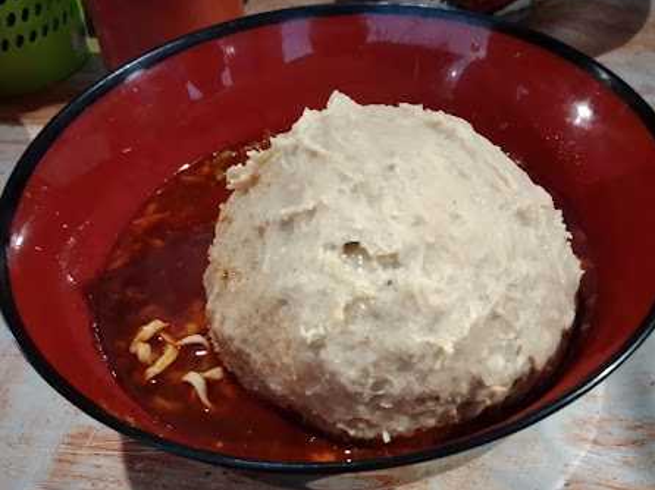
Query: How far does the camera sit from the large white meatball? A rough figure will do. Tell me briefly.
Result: Depth: 39cm.
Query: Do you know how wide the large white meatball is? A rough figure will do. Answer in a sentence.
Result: That'd be about 11cm.
